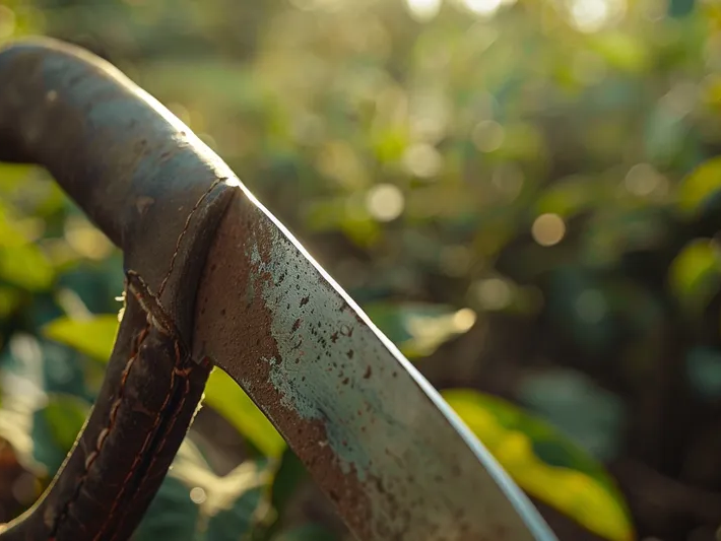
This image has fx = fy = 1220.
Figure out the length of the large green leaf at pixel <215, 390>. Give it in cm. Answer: 14.0
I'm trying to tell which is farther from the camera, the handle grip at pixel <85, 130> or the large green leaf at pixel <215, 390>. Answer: large green leaf
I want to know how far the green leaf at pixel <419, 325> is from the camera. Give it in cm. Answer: 69.6
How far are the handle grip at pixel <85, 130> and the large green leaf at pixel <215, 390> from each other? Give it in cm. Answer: 19.7
